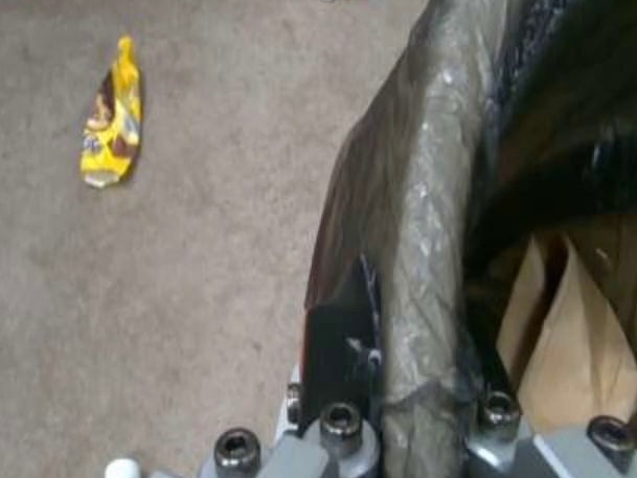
is the camera less than 280 mm away from the small bottle cap near (x=121, y=476)
A. Yes B. No
B. No
Given the spot at pixel (x=275, y=366) and the spot at pixel (x=227, y=14), return the one closer to the camera.
A. the spot at pixel (x=275, y=366) B. the spot at pixel (x=227, y=14)
A. the spot at pixel (x=275, y=366)
What's the camera depth reading for the spot at pixel (x=325, y=112)?
A. 412 mm B. 760 mm
B. 760 mm
Which has more distance from the camera: the spot at pixel (x=105, y=137) or the spot at pixel (x=383, y=10)?
A. the spot at pixel (x=383, y=10) B. the spot at pixel (x=105, y=137)
A. the spot at pixel (x=383, y=10)
How much distance separates the camera from the spot at pixel (x=41, y=264)?
A. 1043 mm B. 610 mm
B. 610 mm
